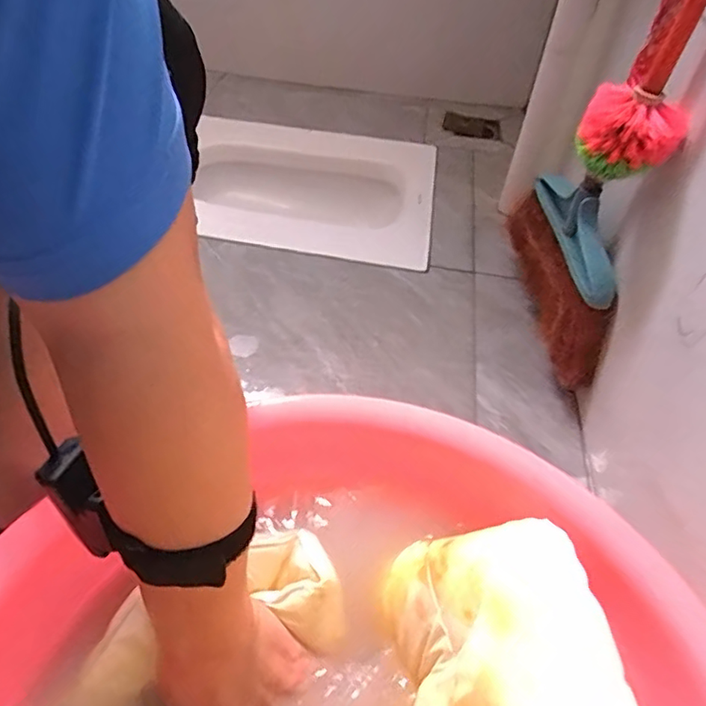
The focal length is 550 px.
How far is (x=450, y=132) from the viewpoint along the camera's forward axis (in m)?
1.237

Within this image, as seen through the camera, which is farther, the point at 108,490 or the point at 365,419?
the point at 365,419

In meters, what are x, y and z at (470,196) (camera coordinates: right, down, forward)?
(0.222, -0.298, 1.053)

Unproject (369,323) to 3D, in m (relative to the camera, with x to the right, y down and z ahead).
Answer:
(0.024, -0.042, 0.786)

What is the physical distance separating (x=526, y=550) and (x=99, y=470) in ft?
0.875

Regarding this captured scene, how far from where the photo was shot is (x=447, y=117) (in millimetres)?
1283

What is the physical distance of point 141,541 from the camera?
0.869 ft

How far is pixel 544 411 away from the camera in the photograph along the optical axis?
699mm

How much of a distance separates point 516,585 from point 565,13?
0.882 m

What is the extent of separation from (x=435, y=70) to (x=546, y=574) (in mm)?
1479

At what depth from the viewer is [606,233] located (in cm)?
66.9

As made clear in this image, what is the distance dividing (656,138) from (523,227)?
0.290m

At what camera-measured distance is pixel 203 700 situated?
0.352 metres

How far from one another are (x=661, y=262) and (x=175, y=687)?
567 millimetres

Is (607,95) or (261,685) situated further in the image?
(607,95)

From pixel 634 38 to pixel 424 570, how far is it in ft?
2.273

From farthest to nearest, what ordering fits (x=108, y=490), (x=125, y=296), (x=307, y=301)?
(x=307, y=301) > (x=108, y=490) > (x=125, y=296)

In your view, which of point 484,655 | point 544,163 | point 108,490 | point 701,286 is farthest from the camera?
point 544,163

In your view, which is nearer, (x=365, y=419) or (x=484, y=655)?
(x=484, y=655)

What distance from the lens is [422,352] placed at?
764 millimetres

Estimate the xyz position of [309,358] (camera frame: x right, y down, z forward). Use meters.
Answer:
(-0.058, 0.007, 0.736)

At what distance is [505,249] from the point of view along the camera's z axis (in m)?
0.923

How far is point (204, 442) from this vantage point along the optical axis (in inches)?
9.19
